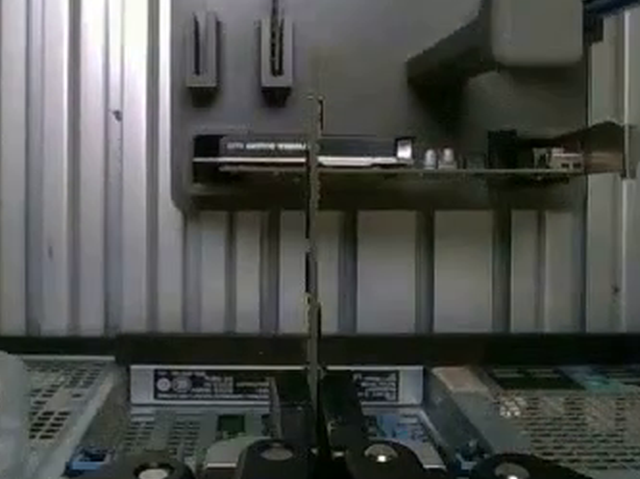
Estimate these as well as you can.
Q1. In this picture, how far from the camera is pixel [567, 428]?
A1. 29.6 cm from the camera.

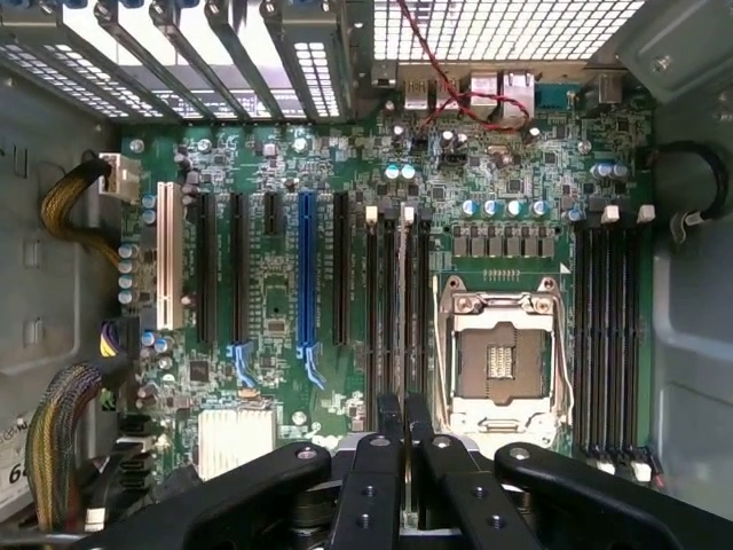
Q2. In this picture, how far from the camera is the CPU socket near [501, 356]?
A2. 26.7 cm from the camera.

